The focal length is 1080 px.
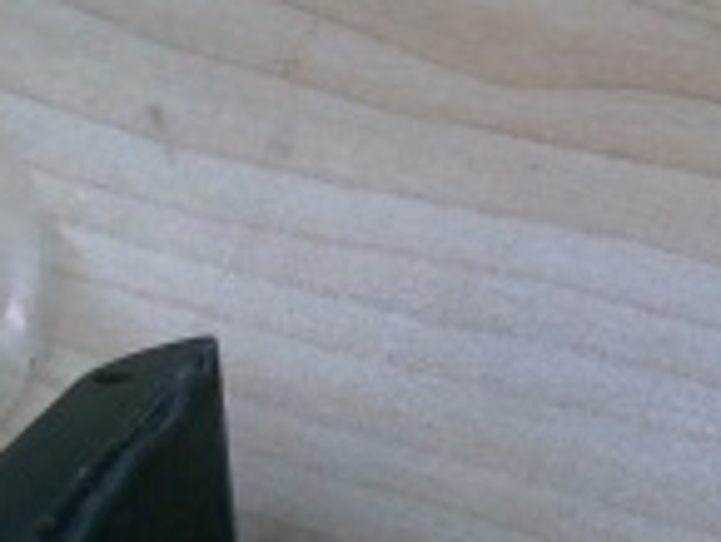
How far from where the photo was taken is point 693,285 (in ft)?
0.373

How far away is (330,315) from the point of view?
118 millimetres

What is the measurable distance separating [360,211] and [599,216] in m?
0.027

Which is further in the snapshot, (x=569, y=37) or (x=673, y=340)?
(x=569, y=37)

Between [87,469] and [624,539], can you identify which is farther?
[624,539]

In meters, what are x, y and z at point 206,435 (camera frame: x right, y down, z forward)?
(-0.011, 0.013, 0.085)

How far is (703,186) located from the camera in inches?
4.74

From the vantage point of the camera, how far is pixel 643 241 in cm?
11.8

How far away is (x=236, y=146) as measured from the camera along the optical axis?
132 millimetres

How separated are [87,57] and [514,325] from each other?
66 millimetres

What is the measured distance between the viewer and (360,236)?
4.84 inches

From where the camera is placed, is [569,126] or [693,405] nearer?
[693,405]

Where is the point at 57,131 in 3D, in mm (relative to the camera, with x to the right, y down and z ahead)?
(-35, -16, 137)

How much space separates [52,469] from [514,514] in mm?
48

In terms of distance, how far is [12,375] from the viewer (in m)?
0.119

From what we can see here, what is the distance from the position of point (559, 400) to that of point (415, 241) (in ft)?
0.083

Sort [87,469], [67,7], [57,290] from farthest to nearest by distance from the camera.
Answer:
[67,7] > [57,290] > [87,469]

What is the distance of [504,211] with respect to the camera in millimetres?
122

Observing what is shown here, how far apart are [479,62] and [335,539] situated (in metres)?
0.062

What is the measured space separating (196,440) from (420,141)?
0.187ft

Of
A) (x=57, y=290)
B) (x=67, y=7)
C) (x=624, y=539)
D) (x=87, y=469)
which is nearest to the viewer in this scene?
(x=87, y=469)

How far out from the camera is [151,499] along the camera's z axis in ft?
0.246

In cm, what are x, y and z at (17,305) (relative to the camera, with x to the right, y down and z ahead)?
(-3.6, 0.4, 12.3)
